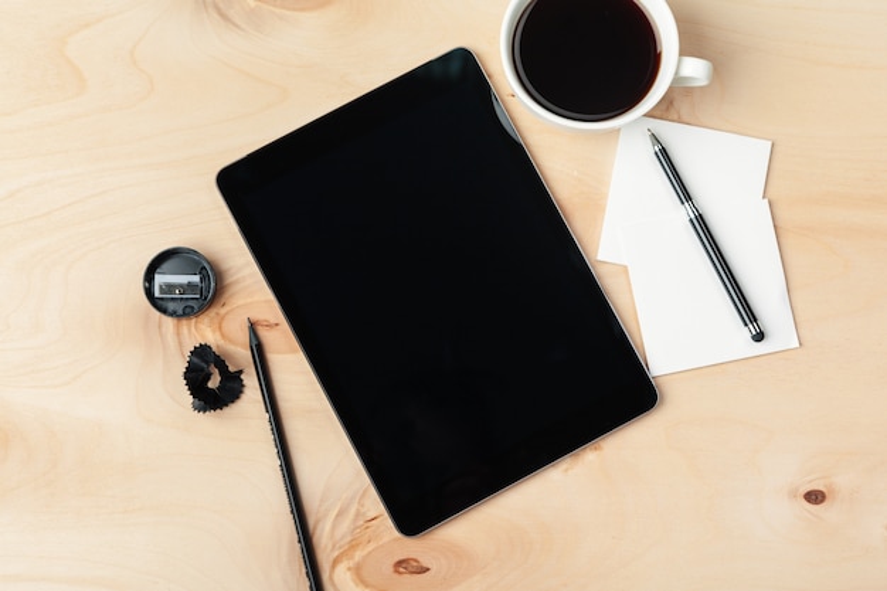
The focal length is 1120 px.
I'd like the distance from the camera to the digital tablet.
a: 46.5 cm b: 66.2 cm
b
How far does pixel (265, 224) sit from the black ballpoint pen near (709, 243)?
a: 52.2 cm b: 18.8 cm c: 37.2 cm d: 26.5 cm
d
I'm checking: the black ballpoint pen near (709, 243) further than 100 cm from the camera?
a: No b: Yes
a
Estimate the camera's range to pixel (265, 224).
a: 6.9 cm b: 65.7 cm c: 31.0 cm d: 14.6 cm
b
Can you tell how far the pencil sharpener is from the camera?
a: 66.6 cm b: 43.2 cm
a
Depth to pixel (625, 55), please.
a: 30.2 cm b: 64.8 cm
b
Depth of pixel (211, 352) from the viewer?
a: 210.4 cm b: 66.4 cm c: 97.5 cm d: 143.2 cm
b
Is pixel (257, 220) more than 30 cm from where the picture was taken?
a: No b: Yes
b
